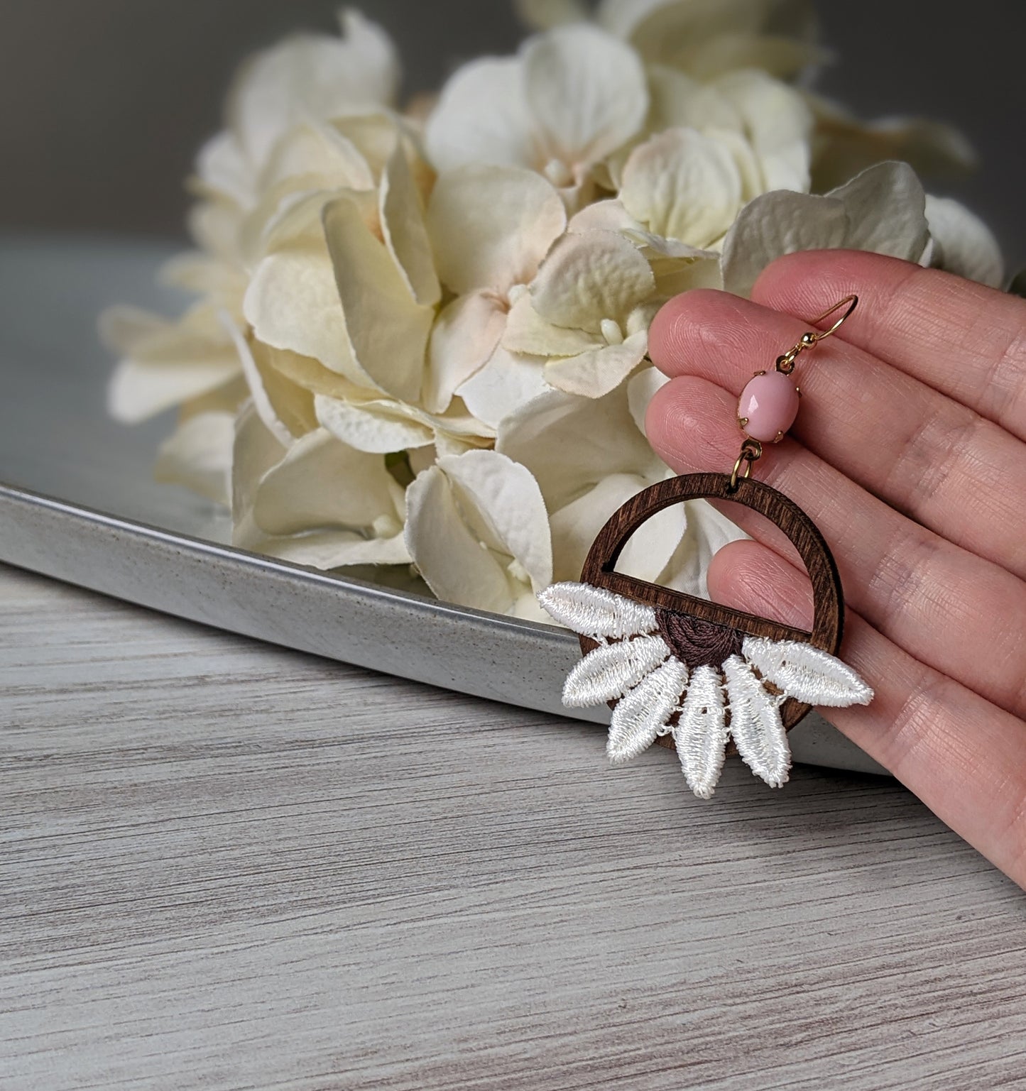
- If I drew a straight line from the dangle earring at [708, 640] to the cream flower petal at [377, 304], how long would it be in inches?
- about 3.1 inches
- The length of the dangle earring at [708, 640] is what in inches?
- about 2.8 inches
- Quick question, how long is the cream flower petal at [377, 304] in inches?
- about 1.3 inches
- Does the white hydrangea flower at [495, 282] measure less than 10 inches from side to side?
- yep
- what depth is the dark wood pendant at [708, 617] at
(Unit: inches)
- about 9.3 inches
- Range to the gold wire loop at [816, 334] in inches?
- about 9.5 inches
- For a two-finger grasp, how wide is the dangle earring at [708, 640] in inches?
- about 1.8 inches
